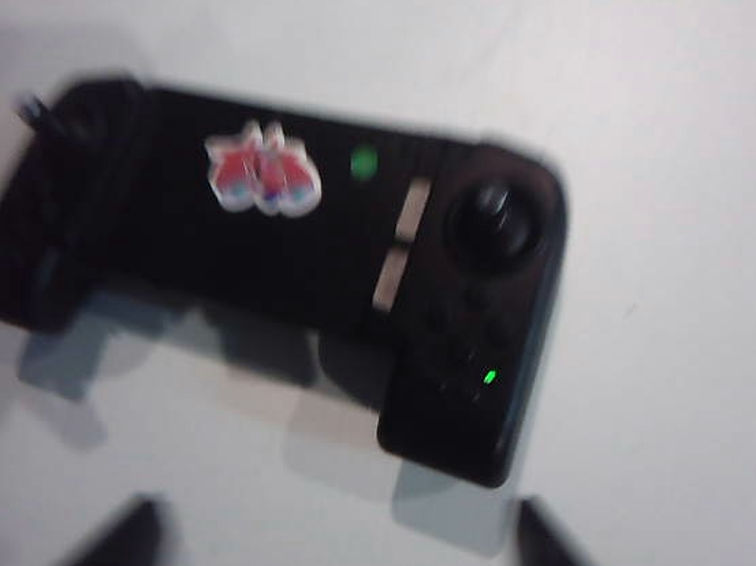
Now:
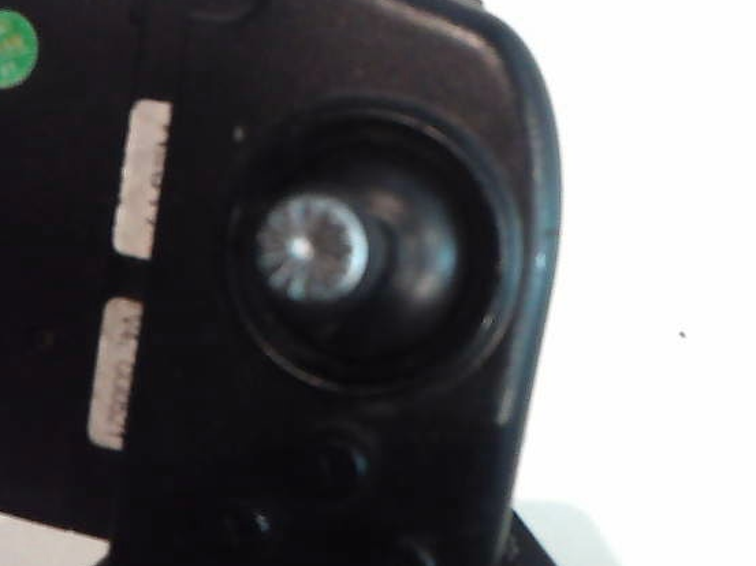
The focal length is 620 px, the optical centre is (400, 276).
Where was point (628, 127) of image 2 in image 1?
[608, 217]
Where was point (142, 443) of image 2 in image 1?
[404, 291]
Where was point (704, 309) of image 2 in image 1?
[641, 298]
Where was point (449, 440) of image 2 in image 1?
[522, 299]
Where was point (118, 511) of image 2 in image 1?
[390, 316]
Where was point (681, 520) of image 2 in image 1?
[631, 404]
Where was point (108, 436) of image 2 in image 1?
[383, 299]
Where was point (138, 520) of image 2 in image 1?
[397, 321]
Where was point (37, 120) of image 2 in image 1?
[377, 184]
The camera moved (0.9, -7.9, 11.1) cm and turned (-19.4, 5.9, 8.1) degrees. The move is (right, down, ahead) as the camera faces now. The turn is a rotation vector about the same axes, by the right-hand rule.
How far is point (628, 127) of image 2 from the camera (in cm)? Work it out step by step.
Match in image 1: (608, 217)
Lens distortion: small
Corrected for the turn = (608, 217) rotated by (19.4, -5.9, -8.1) degrees = (530, -33)
Parallax in y = -33 - 127 = -160 px
Pixels from centre = -33 - 276 = -309 px
Depth = (focal length * move down - pixels from centre * move ahead) / parallax = (620 * (-7.9) - (-309) * 11.1) / (-160) = (-4898 - (-3429.9)) / (-160) = -1468.1 / (-160) = 9.2 cm
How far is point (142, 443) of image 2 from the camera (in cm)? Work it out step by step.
Match in image 1: (404, 291)
Lens distortion: small
Corrected for the turn = (404, 291) rotated by (19.4, -5.9, -8.1) degrees = (325, 78)
Parallax in y = 78 - 443 = -365 px
Pixels from centre = 78 - 276 = -198 px
Depth = (focal length * move down - pixels from centre * move ahead) / parallax = (620 * (-7.9) - (-198) * 11.1) / (-365) = (-4898 - (-2197.8)) / (-365) = -2700.2 / (-365) = 7.4 cm
